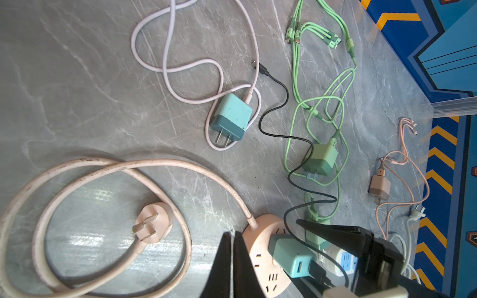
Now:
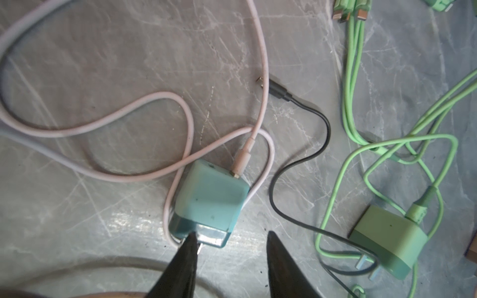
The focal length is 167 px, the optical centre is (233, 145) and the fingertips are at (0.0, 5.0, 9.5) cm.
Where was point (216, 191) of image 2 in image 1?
[238, 106]
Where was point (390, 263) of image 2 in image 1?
[321, 163]
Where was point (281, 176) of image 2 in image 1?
[264, 117]
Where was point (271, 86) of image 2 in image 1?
[259, 65]
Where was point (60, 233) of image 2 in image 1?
[150, 127]
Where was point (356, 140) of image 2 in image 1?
[300, 102]
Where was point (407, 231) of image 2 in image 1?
[328, 148]
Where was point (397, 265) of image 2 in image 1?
[324, 164]
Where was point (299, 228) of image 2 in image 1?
[275, 151]
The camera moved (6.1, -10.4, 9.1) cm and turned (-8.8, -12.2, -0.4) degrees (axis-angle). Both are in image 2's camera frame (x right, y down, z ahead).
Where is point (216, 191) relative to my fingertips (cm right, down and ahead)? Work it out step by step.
In image 1: (238, 106)
Lens distortion: small
With the camera's turn undone = (238, 106) rotated by (8.8, 12.2, 0.4) degrees = (276, 76)
Parallax in y = 76 − 191 = -115 px
Pixels from centre = 76 − 145 = -69 px
Depth = (focal length × move down − pixels from centre × move ahead) ÷ parallax = (167 × (-10.4) − (-69) × 9.1) ÷ (-115) = (-1736.8 − (-627.9)) ÷ (-115) = -1108.9 ÷ (-115) = 9.6 cm
Right of the camera ≈ -1.0 cm
Down from the camera ≈ 2.5 cm
Offset = (right, down, depth) − fingertips = (-1.0, 2.5, 9.6) − (0.0, 5.0, 9.5) = (-1.0, -2.5, 0.1) cm
Between the fingers? no
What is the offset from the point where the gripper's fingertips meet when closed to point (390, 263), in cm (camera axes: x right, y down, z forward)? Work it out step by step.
In image 1: (321, 163)
Lens distortion: small
With the camera's turn undone = (321, 163) rotated by (8.8, 12.2, 0.4) degrees = (372, 139)
Parallax in y = 139 − 263 = -124 px
Pixels from centre = 139 − 145 = -6 px
Depth = (focal length × move down − pixels from centre × move ahead) ÷ parallax = (167 × (-10.4) − (-6) × 9.1) ÷ (-124) = (-1736.8 − (-54.6)) ÷ (-124) = -1682.2 ÷ (-124) = 13.6 cm
Right of the camera ≈ 12.8 cm
Down from the camera ≈ 8.9 cm
Offset = (right, down, depth) − fingertips = (12.8, 8.9, 13.6) − (0.0, 5.0, 9.5) = (12.8, 3.9, 4.1) cm
Between the fingers? no
